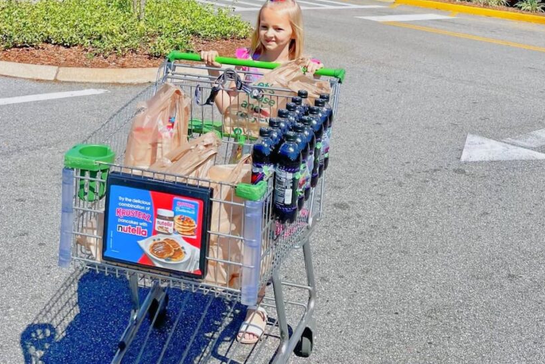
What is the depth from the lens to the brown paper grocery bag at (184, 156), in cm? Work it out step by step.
Edge pixels: (148, 175), (217, 134)
Real span across the line of sight ≈ 30.8 cm
Span in the image = √((217 − 148)² + (175 − 134)²) = 80 px
Focal length ≈ 780 px
Depth = focal length × real span ÷ span in the image = 780 × 30.8 ÷ 80 = 300.3 cm
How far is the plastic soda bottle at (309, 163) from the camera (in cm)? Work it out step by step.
Edge pixels: (304, 115), (308, 199)
Real span across the line of sight ≈ 33.3 cm
Span in the image = √((308 − 304)² + (199 − 115)²) = 84 px
Depth = focal length × real span ÷ span in the image = 780 × 33.3 ÷ 84 = 309.2 cm
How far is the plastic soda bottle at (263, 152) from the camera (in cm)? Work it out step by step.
Edge pixels: (264, 127), (258, 182)
Real span across the line of sight ≈ 20.4 cm
Span in the image = √((264 − 258)² + (182 − 127)²) = 55 px
Depth = focal length × real span ÷ span in the image = 780 × 20.4 ÷ 55 = 289.3 cm
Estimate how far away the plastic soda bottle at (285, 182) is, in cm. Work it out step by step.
Edge pixels: (290, 131), (283, 223)
Real span across the line of sight ≈ 34.0 cm
Span in the image = √((290 − 283)² + (223 − 131)²) = 92 px
Depth = focal length × real span ÷ span in the image = 780 × 34.0 ÷ 92 = 288.3 cm
